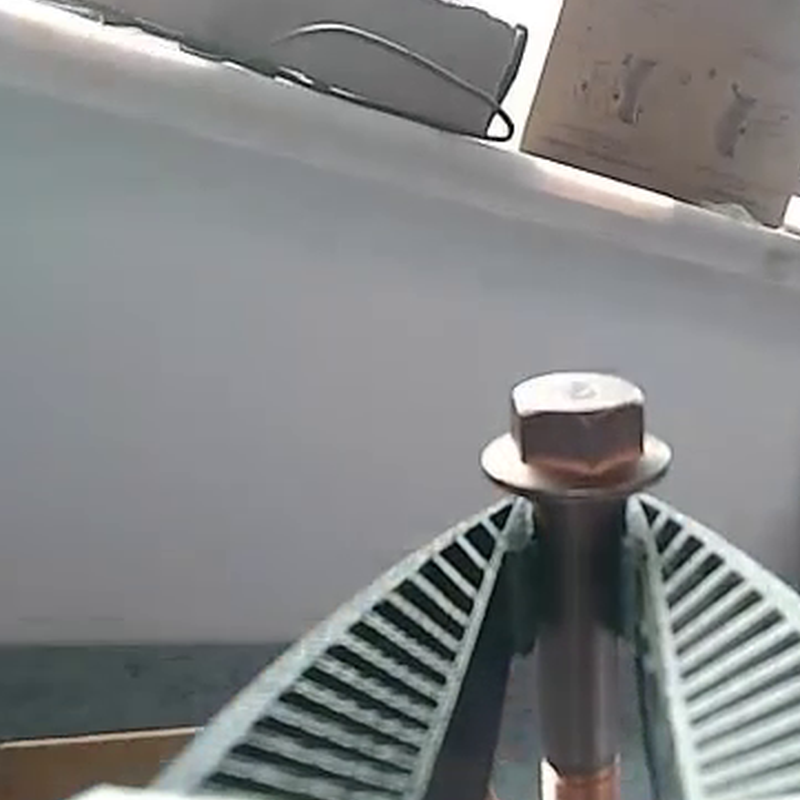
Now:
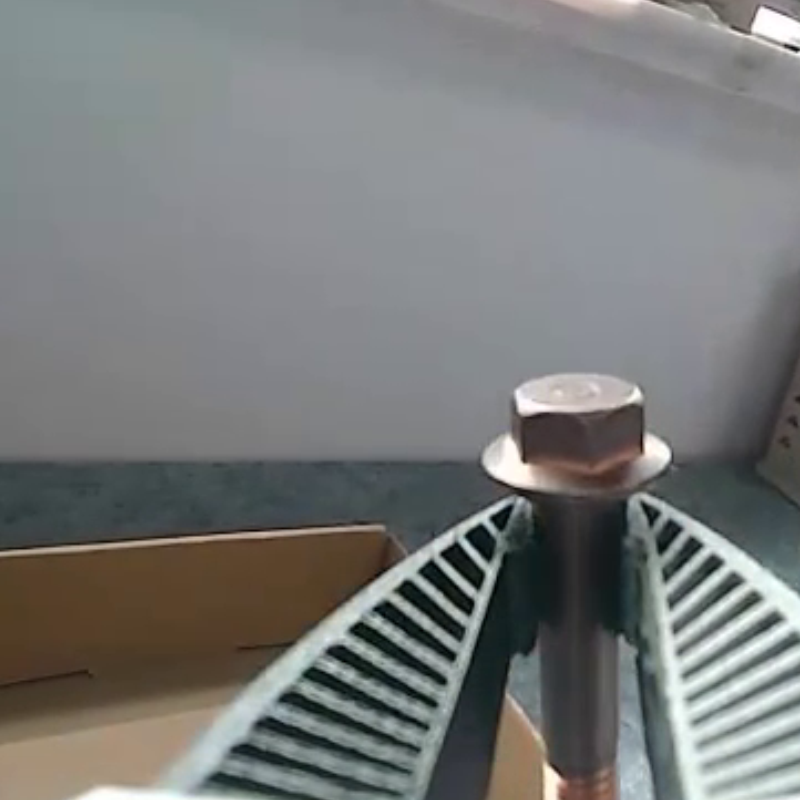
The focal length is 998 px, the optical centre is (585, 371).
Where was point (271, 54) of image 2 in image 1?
[339, 259]
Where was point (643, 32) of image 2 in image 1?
[680, 231]
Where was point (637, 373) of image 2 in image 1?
hidden
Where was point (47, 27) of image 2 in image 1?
[140, 241]
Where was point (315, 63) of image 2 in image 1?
[378, 265]
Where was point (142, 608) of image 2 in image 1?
hidden
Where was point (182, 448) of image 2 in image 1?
[235, 631]
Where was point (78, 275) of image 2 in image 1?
[150, 464]
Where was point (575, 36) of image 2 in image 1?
[616, 236]
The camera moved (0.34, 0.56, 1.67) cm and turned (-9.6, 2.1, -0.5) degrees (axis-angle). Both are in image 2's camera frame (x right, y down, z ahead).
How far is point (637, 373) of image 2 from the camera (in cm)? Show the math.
In image 1: hidden, so can't triangulate
Depth ~ 60.9 cm
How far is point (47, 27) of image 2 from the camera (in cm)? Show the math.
In image 1: (140, 241)
Lens distortion: small
Corrected for the turn = (140, 241) rotated by (9.6, -2.1, 0.5) degrees = (79, 57)
Parallax in x = 79 - 47 = 32 px
Pixels from centre = 79 - 585 = -506 px
Depth = (focal length * move right - pixels from centre * move ahead) / parallax = (998 * 0.34 - (-506) * 1.67) / 32 = (339.32 - (-845.02)) / 32 = 1184.34 / 32 = 37.0 cm
